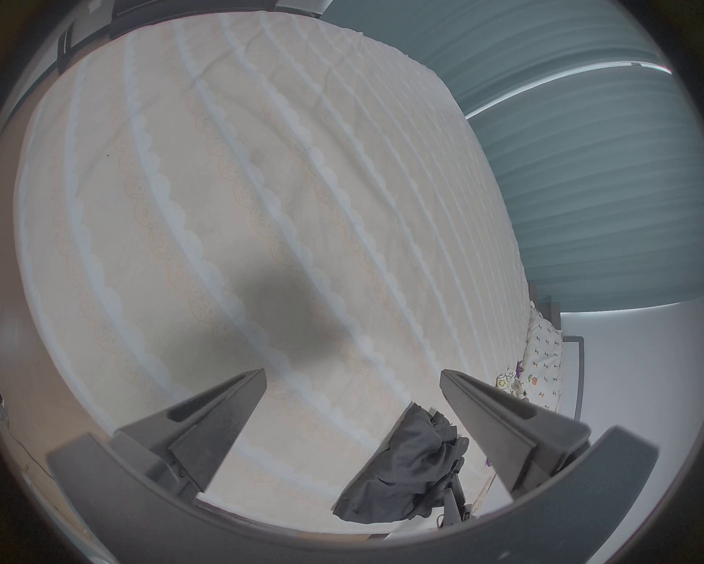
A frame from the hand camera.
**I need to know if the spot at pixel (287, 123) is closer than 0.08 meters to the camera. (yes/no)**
no

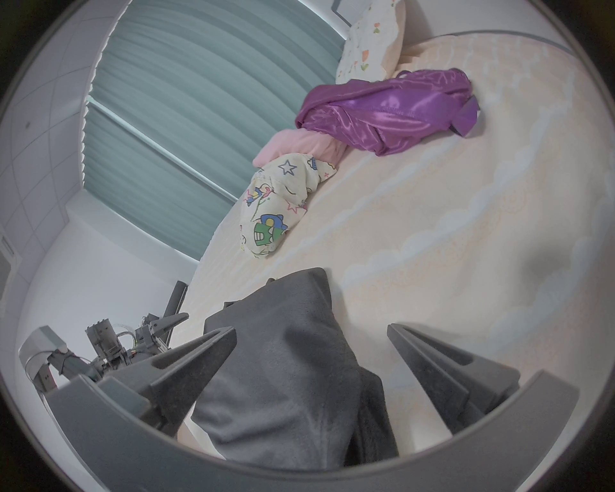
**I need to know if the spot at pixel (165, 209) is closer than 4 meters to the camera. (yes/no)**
yes

